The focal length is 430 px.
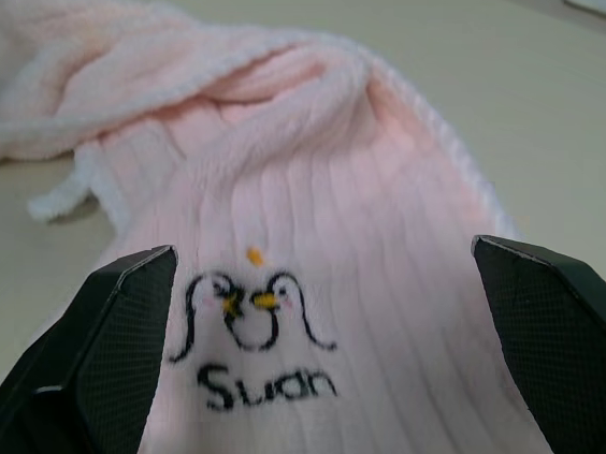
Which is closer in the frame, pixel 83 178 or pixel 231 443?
pixel 231 443

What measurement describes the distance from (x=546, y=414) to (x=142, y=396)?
73mm

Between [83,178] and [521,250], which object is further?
[83,178]

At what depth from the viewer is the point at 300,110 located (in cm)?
17.5

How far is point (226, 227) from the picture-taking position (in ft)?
0.498

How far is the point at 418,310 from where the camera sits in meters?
0.144

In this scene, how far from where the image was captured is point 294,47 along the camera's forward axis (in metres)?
0.207

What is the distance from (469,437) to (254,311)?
0.071 metres

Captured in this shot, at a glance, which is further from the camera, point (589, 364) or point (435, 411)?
point (435, 411)

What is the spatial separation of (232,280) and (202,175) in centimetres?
4.4

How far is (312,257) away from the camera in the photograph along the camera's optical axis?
152 millimetres

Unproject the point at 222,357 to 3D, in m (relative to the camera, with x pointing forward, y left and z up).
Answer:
(0.126, 0.024, -0.040)

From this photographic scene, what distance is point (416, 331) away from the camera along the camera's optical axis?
0.138 meters

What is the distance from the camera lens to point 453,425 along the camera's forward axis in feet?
0.389

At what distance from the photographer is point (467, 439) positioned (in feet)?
0.382

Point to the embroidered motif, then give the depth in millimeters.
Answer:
[258,334], 132 millimeters

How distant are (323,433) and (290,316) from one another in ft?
0.120

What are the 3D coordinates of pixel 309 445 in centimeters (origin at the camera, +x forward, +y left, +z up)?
(11.3, -0.2, -5.9)
